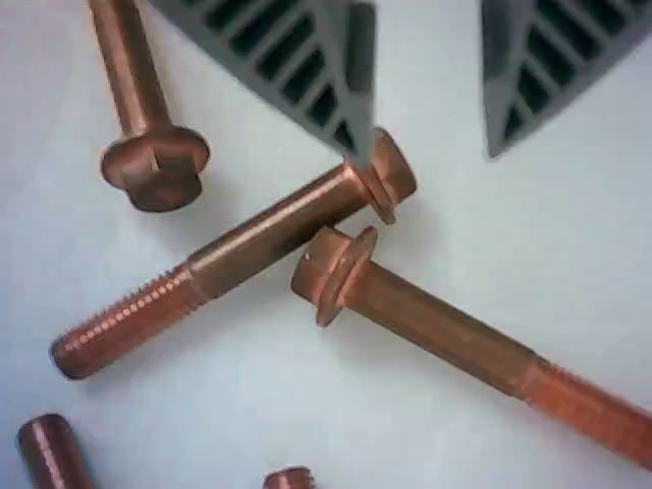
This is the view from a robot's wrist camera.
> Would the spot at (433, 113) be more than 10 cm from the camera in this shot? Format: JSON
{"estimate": true}
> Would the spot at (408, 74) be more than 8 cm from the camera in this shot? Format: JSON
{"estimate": true}
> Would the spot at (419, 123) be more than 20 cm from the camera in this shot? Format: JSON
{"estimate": false}
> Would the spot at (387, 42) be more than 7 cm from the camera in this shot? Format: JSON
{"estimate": true}
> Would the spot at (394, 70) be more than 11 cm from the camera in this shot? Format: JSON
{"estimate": true}
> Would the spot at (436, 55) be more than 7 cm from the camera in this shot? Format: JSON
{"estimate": true}
